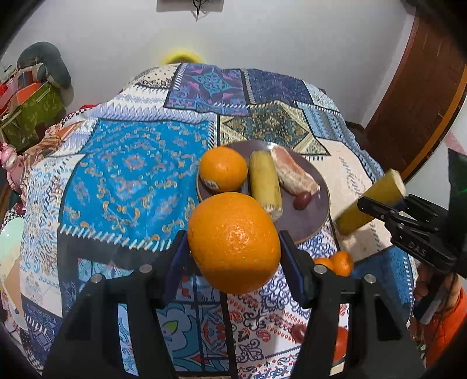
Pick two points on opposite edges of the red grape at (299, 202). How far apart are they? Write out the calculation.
Actual size ≈ 2.8 cm
Edge pixels: (295, 209), (307, 192)
Size in pixels = sqrt((307 - 295)^2 + (209 - 192)^2) = 21 px
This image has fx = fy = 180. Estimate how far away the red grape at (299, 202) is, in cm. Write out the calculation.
Distance from the camera = focal length * actual size / size in pixels = 180 * 2.8 / 21 = 24.0 cm
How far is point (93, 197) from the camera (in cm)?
17.6
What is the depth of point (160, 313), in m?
0.137
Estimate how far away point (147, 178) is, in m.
0.228
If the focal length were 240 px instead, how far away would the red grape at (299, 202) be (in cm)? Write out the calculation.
Distance from the camera = focal length * actual size / size in pixels = 240 * 2.8 / 21 = 32.0 cm
